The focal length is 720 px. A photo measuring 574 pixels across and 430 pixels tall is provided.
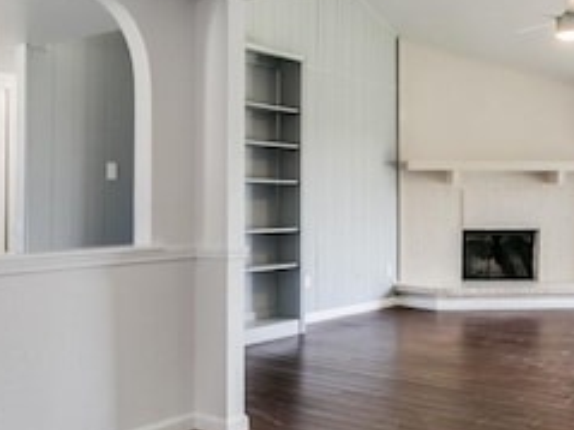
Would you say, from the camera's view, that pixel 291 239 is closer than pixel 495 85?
Yes

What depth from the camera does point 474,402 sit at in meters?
4.32

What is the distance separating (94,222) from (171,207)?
2608mm

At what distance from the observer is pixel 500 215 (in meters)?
8.36

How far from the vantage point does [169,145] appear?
147 inches

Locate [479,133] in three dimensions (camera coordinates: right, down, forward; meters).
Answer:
(2.25, -0.96, 8.29)

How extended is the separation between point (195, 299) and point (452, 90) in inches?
211

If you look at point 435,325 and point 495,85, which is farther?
point 495,85

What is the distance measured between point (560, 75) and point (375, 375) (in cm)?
494

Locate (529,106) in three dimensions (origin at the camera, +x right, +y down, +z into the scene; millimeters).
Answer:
(2898, -1295, 8430)

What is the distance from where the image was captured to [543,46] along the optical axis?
285 inches

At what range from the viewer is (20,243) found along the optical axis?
6.27 metres

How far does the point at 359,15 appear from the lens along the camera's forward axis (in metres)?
7.44

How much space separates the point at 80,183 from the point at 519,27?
437 cm

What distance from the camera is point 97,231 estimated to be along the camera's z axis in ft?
20.2

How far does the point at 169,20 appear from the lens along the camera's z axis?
3699 millimetres

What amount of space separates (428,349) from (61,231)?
322 centimetres

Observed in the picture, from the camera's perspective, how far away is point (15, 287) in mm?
3107

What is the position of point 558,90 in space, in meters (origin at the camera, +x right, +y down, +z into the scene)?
(3.27, -1.51, 8.48)

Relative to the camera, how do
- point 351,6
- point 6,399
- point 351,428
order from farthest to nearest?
1. point 351,6
2. point 351,428
3. point 6,399

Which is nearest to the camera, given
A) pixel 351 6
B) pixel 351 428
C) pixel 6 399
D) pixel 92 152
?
pixel 6 399

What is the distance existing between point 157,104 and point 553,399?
2.91 meters

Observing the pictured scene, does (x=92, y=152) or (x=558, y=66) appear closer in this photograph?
(x=92, y=152)
